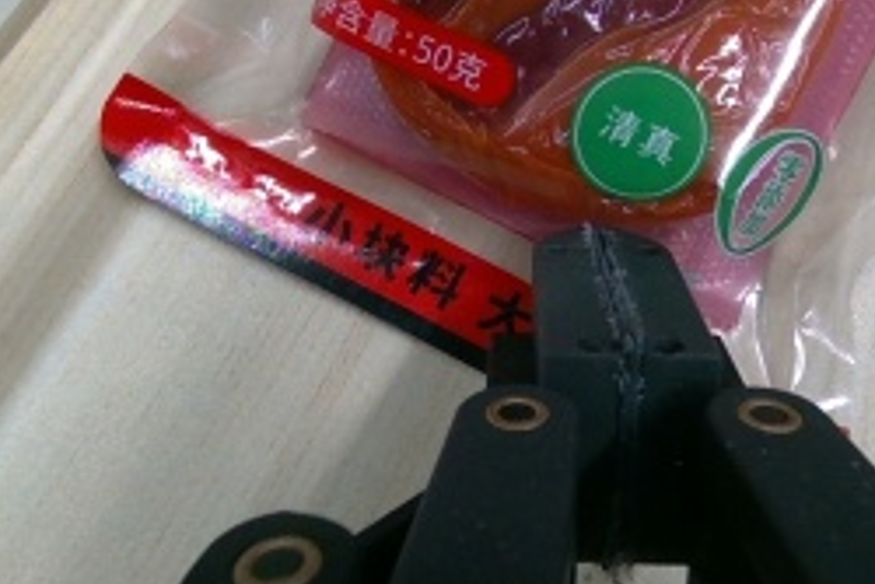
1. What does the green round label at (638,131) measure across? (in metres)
0.016 m.
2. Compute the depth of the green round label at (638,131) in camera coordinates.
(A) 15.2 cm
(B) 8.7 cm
B
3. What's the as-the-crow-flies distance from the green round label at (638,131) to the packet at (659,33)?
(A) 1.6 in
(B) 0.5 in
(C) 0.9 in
B
